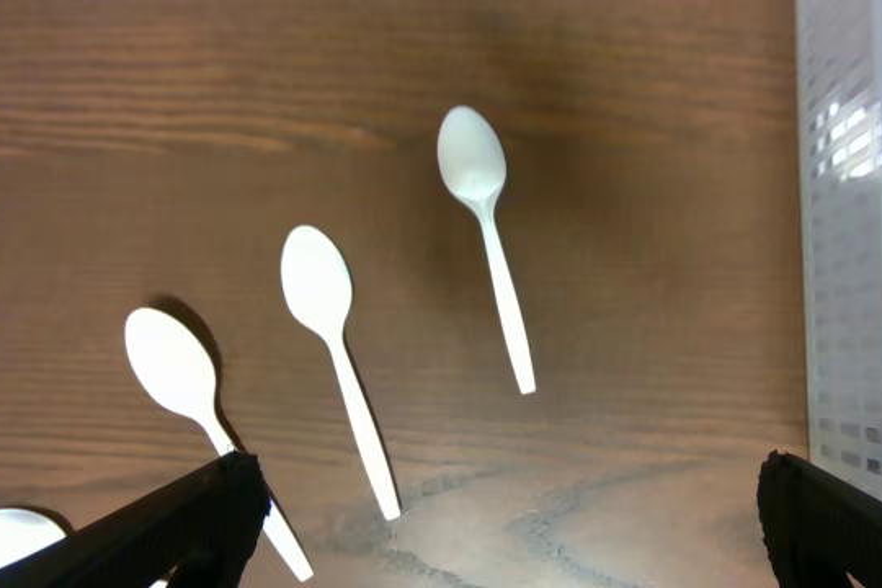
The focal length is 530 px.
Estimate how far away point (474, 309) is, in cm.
29.7
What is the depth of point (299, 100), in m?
0.313
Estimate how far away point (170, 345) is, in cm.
28.6
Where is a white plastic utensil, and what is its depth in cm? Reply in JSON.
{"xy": [471, 154], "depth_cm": 30.4}
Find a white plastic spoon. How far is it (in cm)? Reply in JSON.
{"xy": [169, 358], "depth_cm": 28.6}
